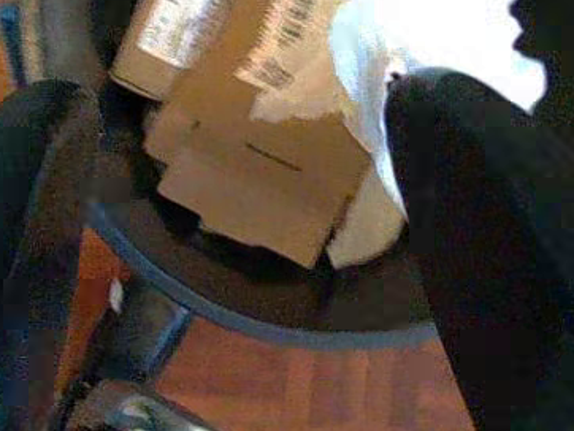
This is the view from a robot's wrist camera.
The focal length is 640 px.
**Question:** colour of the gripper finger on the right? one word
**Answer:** Black

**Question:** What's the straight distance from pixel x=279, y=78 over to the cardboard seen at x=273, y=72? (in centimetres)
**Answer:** roughly 0.5 cm

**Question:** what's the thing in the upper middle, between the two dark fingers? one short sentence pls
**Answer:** It's a piece of brown cardboard packaging.

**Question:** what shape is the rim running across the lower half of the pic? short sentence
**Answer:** It's curved, like part of a circle.

